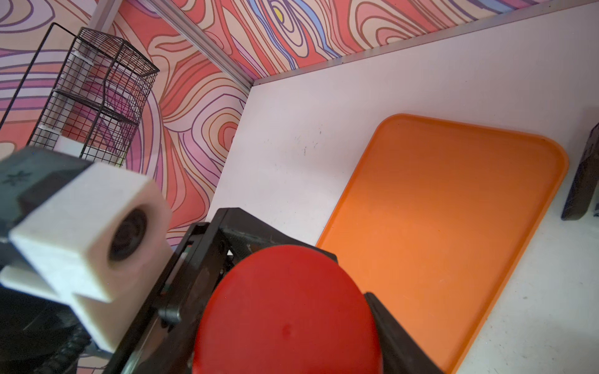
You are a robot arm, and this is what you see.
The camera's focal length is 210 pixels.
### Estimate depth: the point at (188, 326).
It's about 6.8 centimeters away.

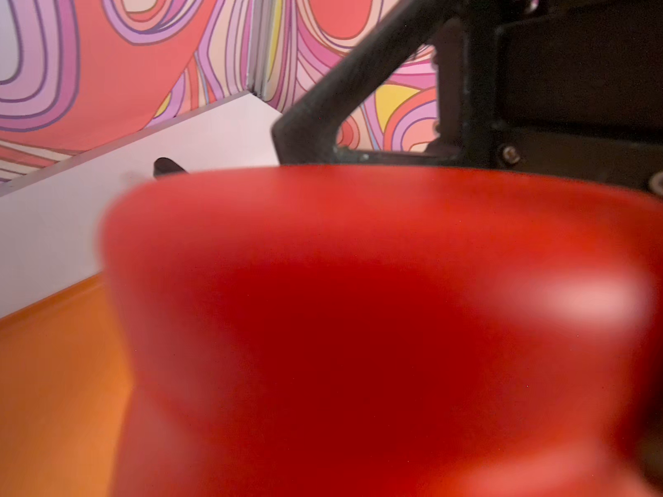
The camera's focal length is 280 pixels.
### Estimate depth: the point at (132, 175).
It's about 44.9 centimeters away.

